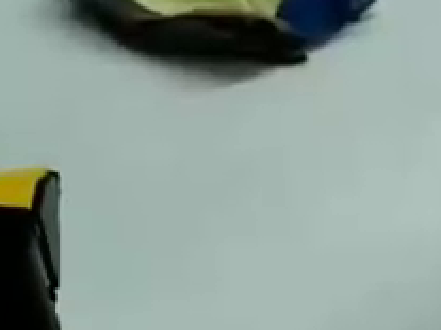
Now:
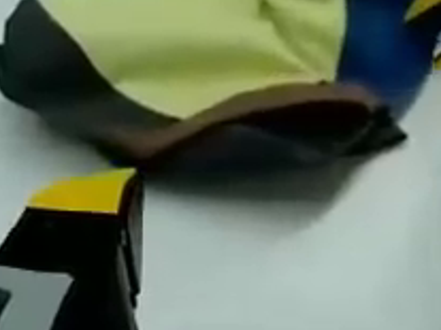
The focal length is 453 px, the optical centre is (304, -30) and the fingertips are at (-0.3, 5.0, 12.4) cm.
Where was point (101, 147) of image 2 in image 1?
[107, 30]
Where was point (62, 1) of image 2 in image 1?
out of view
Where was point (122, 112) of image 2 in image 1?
[126, 4]
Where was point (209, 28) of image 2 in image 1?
out of view
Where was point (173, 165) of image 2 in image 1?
[149, 35]
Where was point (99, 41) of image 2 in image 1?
out of view
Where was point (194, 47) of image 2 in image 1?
out of view
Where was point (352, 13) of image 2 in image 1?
out of view
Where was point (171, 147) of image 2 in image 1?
[149, 21]
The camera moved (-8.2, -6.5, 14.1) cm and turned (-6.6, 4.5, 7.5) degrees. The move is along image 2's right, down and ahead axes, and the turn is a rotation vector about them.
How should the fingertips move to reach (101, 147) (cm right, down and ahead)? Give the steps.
Match in image 1: (107, 30)
Lens distortion: too large to triangulate
Depth ≈ 22.0 cm
Right of the camera ≈ -11.3 cm
Down from the camera ≈ 9.9 cm
Offset = (right, down, depth) - fingertips = (-11.3, 9.9, 22.0) - (-0.3, 5.0, 12.4) = (-11.0, 4.9, 9.6) cm
Between the fingers? no
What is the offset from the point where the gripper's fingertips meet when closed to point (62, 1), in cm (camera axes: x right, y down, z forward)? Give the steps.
Match in image 1: out of view, so can't triangulate
Depth ≈ 24.9 cm
Right of the camera ≈ -14.8 cm
Down from the camera ≈ 1.9 cm
Offset = (right, down, depth) - fingertips = (-14.8, 1.9, 24.9) - (-0.3, 5.0, 12.4) = (-14.5, -3.1, 12.5) cm
Between the fingers? no
